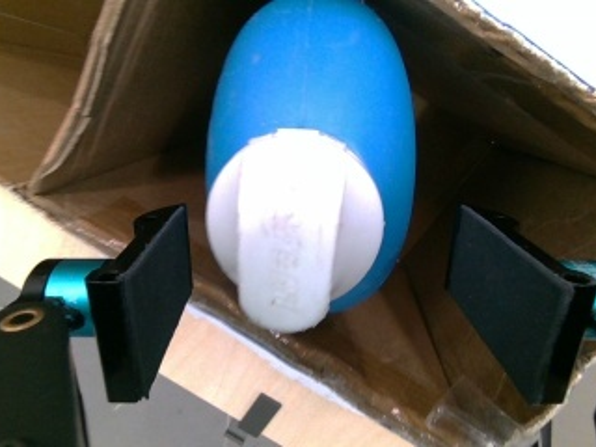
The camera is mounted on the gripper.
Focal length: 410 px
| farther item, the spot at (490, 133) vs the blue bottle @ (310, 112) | The spot at (490, 133). |
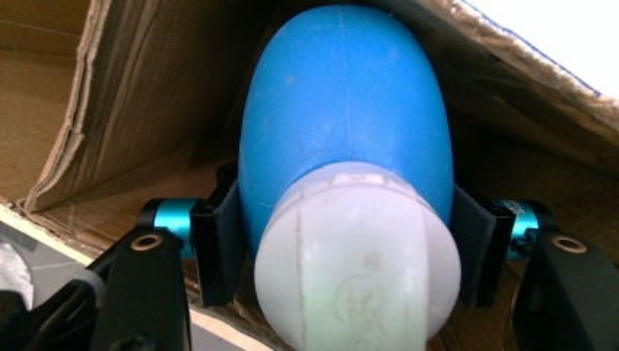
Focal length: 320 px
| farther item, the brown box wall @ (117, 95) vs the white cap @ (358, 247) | The brown box wall. |
